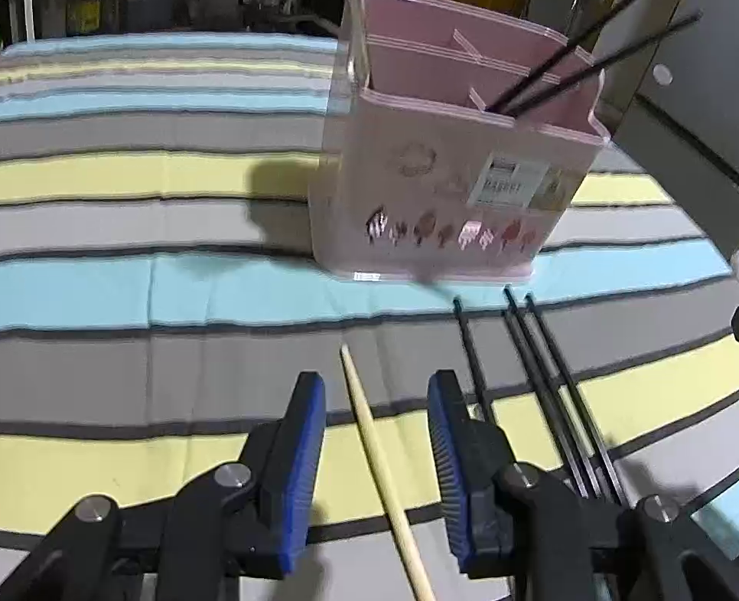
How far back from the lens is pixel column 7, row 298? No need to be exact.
20cm
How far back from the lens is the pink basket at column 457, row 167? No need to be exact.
22cm
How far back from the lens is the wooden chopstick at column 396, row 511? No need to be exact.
18cm
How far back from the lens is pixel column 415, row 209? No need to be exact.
24cm
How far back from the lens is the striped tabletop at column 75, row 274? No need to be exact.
22cm
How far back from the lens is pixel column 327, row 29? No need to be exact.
144cm
